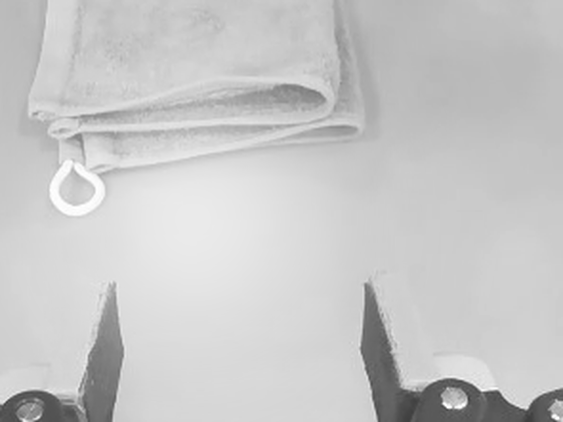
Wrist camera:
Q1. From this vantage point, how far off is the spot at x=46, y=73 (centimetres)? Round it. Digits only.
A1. 37

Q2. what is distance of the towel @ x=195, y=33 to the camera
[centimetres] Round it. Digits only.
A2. 39

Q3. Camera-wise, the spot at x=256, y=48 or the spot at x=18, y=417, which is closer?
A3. spot at x=18, y=417

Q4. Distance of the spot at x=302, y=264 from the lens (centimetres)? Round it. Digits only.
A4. 36

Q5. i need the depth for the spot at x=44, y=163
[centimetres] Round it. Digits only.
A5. 37

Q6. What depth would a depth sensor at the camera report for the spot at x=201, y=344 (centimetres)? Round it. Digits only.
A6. 34

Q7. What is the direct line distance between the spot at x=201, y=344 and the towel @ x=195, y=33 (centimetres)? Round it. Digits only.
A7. 18

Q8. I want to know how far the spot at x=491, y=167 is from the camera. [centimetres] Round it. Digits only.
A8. 38

